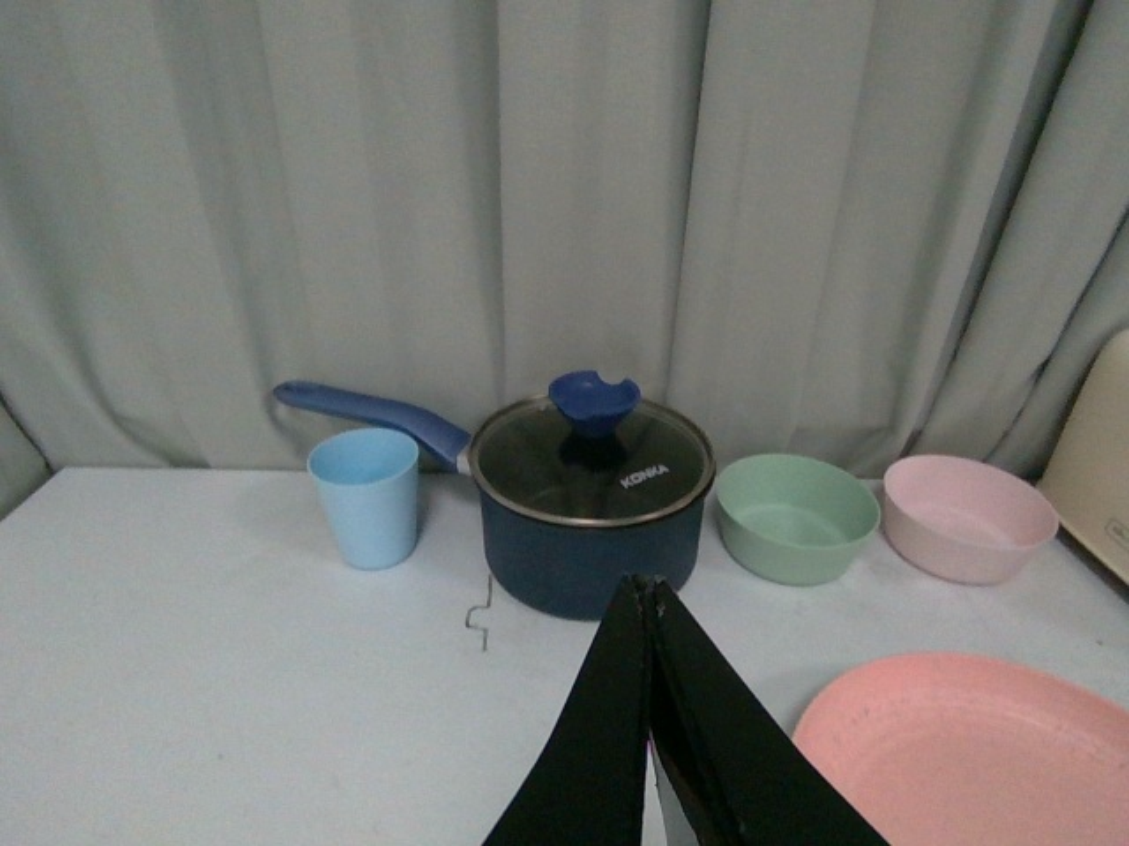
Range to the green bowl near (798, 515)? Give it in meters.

0.570

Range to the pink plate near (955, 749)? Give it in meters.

0.377

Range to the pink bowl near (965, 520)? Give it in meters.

0.568

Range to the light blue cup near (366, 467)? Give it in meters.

0.522

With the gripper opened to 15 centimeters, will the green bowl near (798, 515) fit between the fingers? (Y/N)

Y

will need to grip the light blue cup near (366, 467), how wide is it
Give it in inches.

2.5

